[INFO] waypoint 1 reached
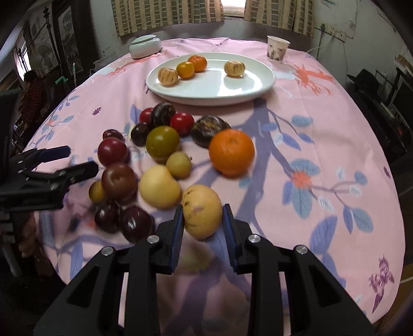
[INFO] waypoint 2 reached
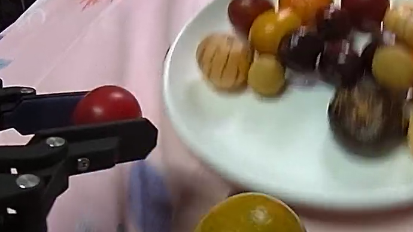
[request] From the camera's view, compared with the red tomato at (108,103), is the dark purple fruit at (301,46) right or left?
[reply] right
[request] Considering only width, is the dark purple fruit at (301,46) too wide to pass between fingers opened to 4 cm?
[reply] Nope
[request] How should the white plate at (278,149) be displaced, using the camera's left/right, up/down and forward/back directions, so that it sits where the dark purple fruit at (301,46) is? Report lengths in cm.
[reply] 1.6 right, 6.7 up, 0.3 forward
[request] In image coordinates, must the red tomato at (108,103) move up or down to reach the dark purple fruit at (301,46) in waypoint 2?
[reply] up
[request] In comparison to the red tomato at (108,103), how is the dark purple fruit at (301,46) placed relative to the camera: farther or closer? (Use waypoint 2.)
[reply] farther
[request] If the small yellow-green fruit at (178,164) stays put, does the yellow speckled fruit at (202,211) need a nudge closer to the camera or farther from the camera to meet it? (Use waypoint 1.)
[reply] farther
